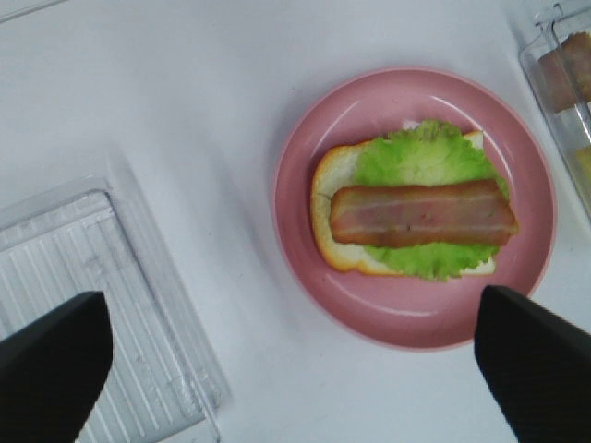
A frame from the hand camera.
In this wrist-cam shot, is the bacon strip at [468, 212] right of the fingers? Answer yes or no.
yes
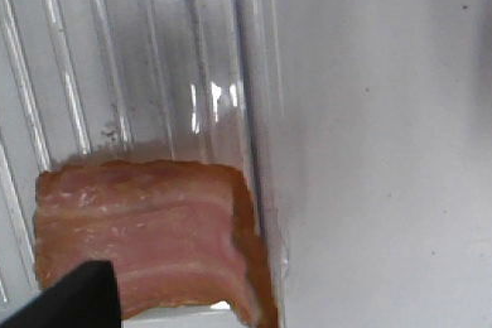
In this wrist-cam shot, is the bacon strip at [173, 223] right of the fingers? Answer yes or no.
no
